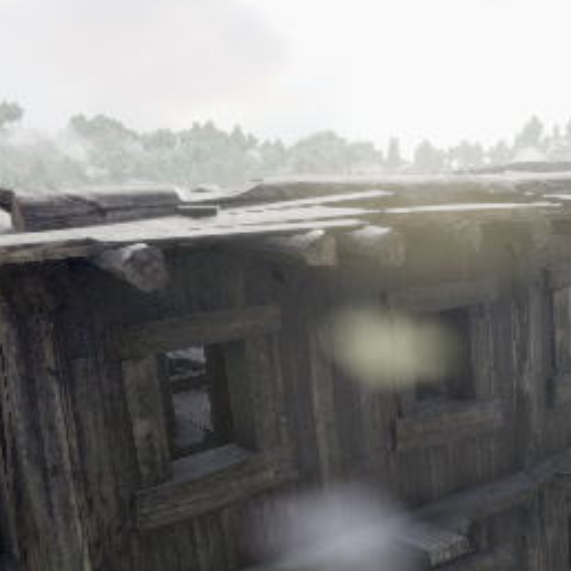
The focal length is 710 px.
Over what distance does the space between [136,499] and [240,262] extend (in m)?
1.88

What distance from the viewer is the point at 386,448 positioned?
20.1ft

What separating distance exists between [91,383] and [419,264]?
9.91 feet

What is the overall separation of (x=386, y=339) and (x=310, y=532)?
5.86ft

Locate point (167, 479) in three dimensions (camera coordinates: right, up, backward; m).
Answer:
(-0.85, -1.41, -5.07)

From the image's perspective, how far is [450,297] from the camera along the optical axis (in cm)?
640

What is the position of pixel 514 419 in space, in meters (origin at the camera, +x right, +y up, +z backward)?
(2.36, -1.37, -6.94)

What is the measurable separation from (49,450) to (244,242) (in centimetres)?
186

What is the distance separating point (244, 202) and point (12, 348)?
188 cm

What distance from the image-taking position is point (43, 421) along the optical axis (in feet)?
15.5

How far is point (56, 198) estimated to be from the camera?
4.92 m

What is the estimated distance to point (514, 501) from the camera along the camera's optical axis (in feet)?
22.1

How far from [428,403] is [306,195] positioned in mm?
2359

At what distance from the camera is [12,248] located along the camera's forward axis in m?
4.12

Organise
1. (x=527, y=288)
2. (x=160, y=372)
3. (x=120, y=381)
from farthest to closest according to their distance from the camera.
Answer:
(x=160, y=372)
(x=527, y=288)
(x=120, y=381)

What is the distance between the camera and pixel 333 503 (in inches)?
229

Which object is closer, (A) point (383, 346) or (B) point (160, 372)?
(A) point (383, 346)

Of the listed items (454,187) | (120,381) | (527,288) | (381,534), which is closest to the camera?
(120,381)

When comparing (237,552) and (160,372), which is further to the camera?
(160,372)

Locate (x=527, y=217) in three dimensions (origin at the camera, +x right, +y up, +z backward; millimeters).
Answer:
(1778, 473, -5186)

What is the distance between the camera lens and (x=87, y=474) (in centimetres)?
482

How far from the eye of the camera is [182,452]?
30.4 feet

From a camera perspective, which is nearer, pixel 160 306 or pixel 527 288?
pixel 160 306
